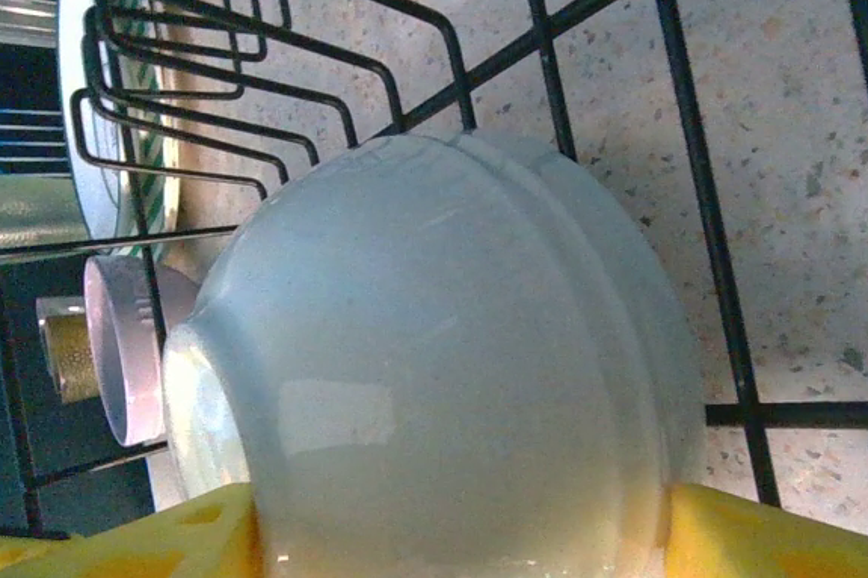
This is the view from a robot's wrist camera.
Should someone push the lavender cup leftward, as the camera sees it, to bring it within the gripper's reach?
no
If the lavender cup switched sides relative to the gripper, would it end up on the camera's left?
no
